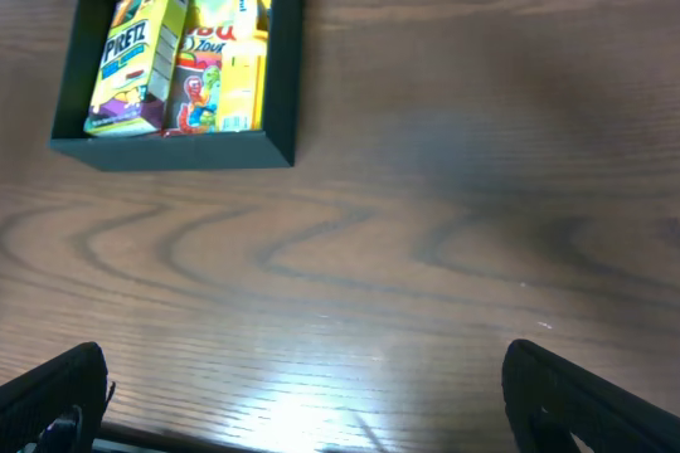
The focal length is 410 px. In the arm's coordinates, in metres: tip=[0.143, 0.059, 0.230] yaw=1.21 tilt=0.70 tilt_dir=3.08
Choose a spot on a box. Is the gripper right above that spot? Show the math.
Box: at (249, 149)
Where the gripper would land: (373, 337)
Gap right in the image ≈ -0.092 m
Gap up in the image ≈ 0.151 m
Image right, in the arm's axes = (cos(yaw), sin(yaw)) = (cos(1.21), sin(1.21)) = (0.353, 0.936)
Image up, in the arm's axes = (-sin(yaw), cos(yaw)) = (-0.936, 0.353)
Move = gap right × image right + gap up × image up = -0.092 × (0.353, 0.936) + 0.151 × (-0.936, 0.353) = (-0.174, -0.033) m
Goal = tip + move = (0.143, 0.059) + (-0.174, -0.033) = (-0.031, 0.026) m
Length of the move = √((-0.174)² + (-0.033)²) = 0.177 m
Lined up (within 0.02 m)? 0.177 ≥ 0.02, so no
